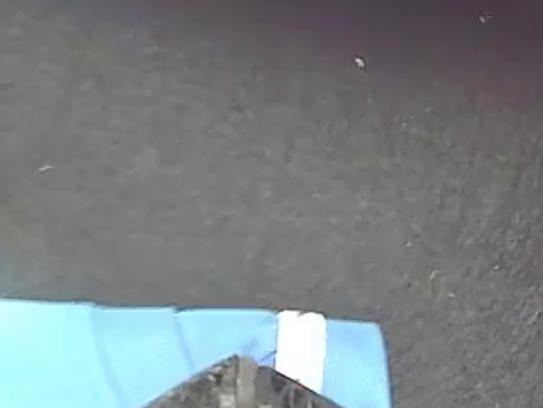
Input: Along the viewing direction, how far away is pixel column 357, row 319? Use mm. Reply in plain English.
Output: Approximately 206 millimeters.
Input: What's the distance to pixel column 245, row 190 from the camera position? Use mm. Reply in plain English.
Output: Maybe 211 millimeters.
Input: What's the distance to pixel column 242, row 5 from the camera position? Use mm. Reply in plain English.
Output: 220 millimeters from the camera.
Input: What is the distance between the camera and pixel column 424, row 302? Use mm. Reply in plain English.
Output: Estimated at 206 millimeters.
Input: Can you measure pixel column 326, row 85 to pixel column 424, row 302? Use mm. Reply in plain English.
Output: Approximately 68 millimeters.
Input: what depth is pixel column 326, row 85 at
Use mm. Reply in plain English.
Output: Its depth is about 216 millimeters.
